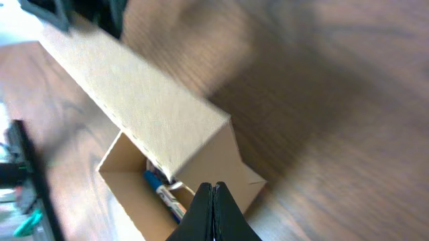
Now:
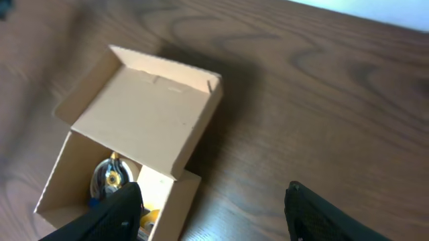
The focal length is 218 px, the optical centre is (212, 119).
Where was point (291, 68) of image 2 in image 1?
[426, 81]
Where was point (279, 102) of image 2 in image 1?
[394, 122]
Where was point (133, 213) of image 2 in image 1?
on the gripper
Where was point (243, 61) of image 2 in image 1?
[353, 60]
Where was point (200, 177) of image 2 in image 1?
[264, 181]
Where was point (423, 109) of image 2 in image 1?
out of view
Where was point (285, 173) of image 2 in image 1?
[380, 213]
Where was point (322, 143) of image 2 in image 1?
out of view
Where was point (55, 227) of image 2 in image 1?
[111, 191]
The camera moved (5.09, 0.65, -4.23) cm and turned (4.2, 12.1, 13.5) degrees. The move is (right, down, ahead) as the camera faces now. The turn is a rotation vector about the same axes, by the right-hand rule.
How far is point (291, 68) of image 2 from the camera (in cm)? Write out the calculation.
In image 1: (426, 81)
Lens distortion: small
Without the rotation = (426, 81) rotated by (-4.2, -12.1, -13.5) degrees = (338, 66)
Shift in x = 338 − 291 = 47 px
Pixels from centre = 338 − 212 = 126 px
Depth = (focal length × move right − pixels from centre × move ahead) / shift = (218 × 5.09 − 126 × (-4.23)) / 47 = (1109.62 − (-532.98)) / 47 = 1642.6 / 47 = 34.9 cm
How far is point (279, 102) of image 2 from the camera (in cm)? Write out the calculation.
In image 1: (394, 122)
Lens distortion: small
Without the rotation = (394, 122) rotated by (-4.2, -12.1, -13.5) degrees = (325, 104)
Shift in x = 325 − 279 = 46 px
Pixels from centre = 325 − 212 = 113 px
Depth = (focal length × move right − pixels from centre × move ahead) / shift = (218 × 5.09 − 113 × (-4.23)) / 46 = (1109.62 − (-477.99)) / 46 = 1587.61 / 46 = 34.5 cm
